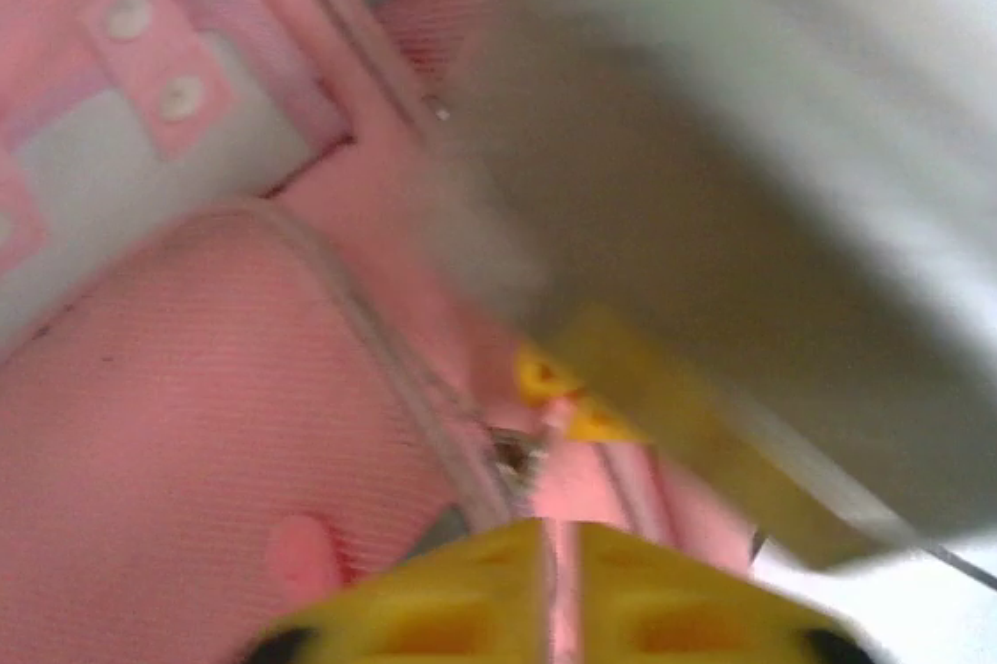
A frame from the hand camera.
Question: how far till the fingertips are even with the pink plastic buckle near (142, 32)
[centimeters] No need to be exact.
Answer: 15 centimeters

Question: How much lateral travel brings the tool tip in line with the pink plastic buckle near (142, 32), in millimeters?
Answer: 124 millimeters to the left

